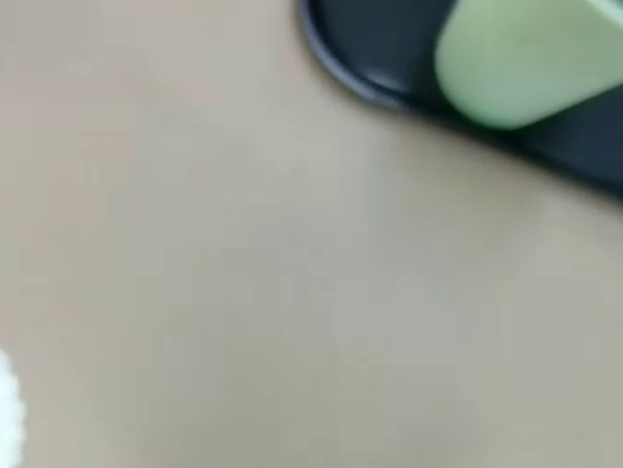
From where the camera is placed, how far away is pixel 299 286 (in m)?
0.309

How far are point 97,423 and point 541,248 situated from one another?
9.19 inches

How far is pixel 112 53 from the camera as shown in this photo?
314mm

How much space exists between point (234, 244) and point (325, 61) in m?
0.097

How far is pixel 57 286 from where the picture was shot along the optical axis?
302mm

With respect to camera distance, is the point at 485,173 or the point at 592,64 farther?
the point at 485,173

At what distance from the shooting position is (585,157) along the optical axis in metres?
0.321

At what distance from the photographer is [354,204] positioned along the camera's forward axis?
315 mm

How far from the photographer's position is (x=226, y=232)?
12.19 inches

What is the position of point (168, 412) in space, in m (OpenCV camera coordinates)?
(-0.068, 0.082, 0.300)

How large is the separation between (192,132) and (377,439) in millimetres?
171

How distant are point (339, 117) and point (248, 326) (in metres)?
0.108

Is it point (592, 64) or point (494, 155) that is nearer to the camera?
point (592, 64)

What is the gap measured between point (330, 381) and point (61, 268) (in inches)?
5.49

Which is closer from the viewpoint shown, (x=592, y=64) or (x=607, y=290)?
(x=592, y=64)

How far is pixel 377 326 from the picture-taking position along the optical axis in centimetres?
31.0

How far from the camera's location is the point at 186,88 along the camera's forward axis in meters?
0.315

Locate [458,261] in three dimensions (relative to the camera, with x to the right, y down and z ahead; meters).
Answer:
(0.070, 0.013, 0.315)

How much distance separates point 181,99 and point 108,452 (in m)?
0.172

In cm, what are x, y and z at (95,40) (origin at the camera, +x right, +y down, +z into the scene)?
(-10.8, -9.8, 31.4)

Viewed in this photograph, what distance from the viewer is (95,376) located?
0.982 feet
